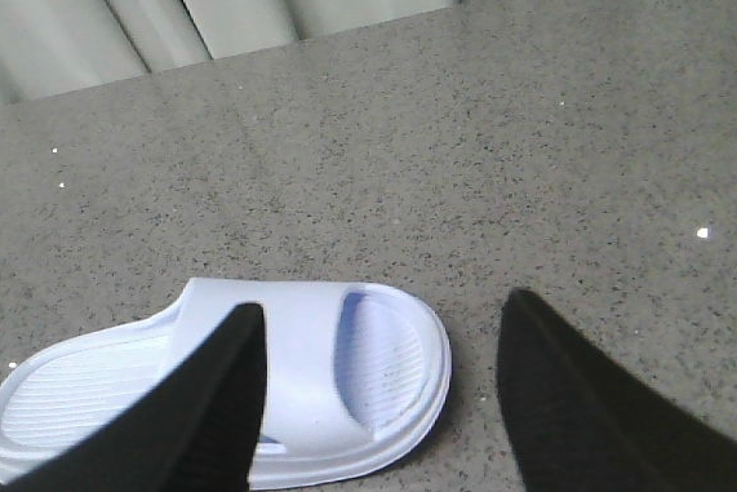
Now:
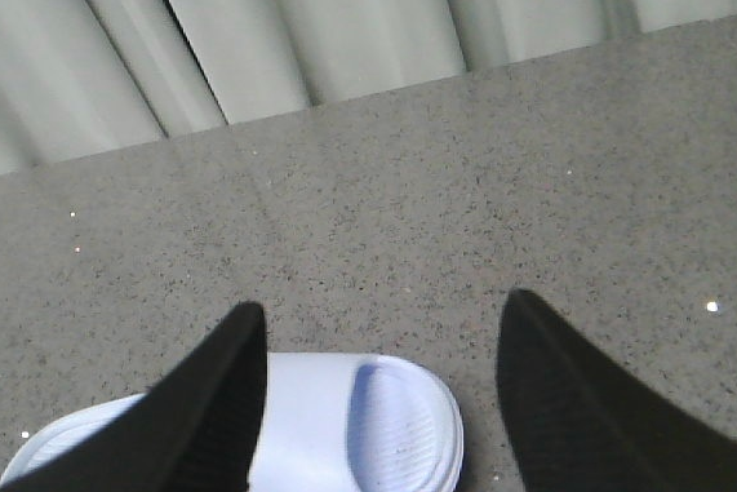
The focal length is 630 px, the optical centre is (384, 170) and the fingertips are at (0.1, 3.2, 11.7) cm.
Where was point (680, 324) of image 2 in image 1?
[670, 251]
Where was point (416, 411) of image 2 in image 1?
[403, 336]
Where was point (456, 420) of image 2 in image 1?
[443, 344]
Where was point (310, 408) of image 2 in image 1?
[297, 335]
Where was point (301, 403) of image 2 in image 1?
[288, 330]
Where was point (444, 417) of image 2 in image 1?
[432, 342]
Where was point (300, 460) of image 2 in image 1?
[288, 384]
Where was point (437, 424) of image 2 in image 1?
[425, 348]
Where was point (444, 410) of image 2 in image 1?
[432, 335]
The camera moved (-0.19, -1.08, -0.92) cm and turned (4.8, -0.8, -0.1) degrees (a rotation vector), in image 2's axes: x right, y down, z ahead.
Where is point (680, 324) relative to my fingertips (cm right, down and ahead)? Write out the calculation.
Match in image 1: (670, 251)
Lens distortion: small
With the camera's turn undone = (670, 251) rotated by (-4.8, 0.8, 0.1) degrees = (685, 307)
Parallax in y = 307 − 324 = -17 px
Pixels from centre = 307 − 170 = 137 px
Depth = (focal length × move down − pixels from centre × move ahead) / parallax = (630 × (-1.08) − 137 × (-0.92)) / (-17) = (-680.4 − (-126.04)) / (-17) = -554.36 / (-17) = 32.6 cm
Right of the camera = (x − centre x) × depth / focal length = (680 − 384) × 32.6 / 630 = 15.3 cm
Down from the camera = (y − centre y) × depth / focal length = (324 − 170) × 32.6 / 630 = 8.0 cm
From the fingertips = (right, down, depth) − fingertips = (15.3, 8.0, 32.6) − (0.1, 3.2, 11.7) = (15.2, 4.8, 20.9) cm
Would closing now pinch that exact spot? no
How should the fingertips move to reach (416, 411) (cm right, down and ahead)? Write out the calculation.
Match in image 1: (403, 336)
Lens distortion: small, but there's too little parallax to triangulate reliably
Estimated depth ≈ 30.4 cm
Right of the camera = (x − centre x) × depth / focal length = (416 − 384) × 30.4 / 630 = 1.5 cm
Down from the camera = (y − centre y) × depth / focal length = (411 − 170) × 30.4 / 630 = 11.6 cm
From the fingertips = (right, down, depth) − fingertips = (1.5, 11.6, 30.4) − (0.1, 3.2, 11.7) = (1.4, 8.4, 18.7) cm
Would closing now pinch that exact spot? no
